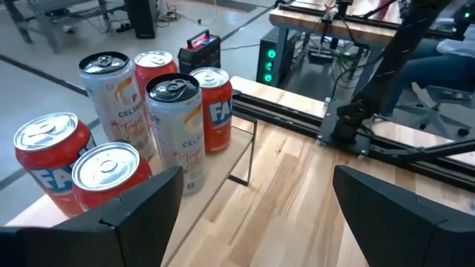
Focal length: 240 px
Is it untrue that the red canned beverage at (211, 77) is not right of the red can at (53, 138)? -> Yes
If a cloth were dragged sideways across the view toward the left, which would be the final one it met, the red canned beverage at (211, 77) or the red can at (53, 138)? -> The red can
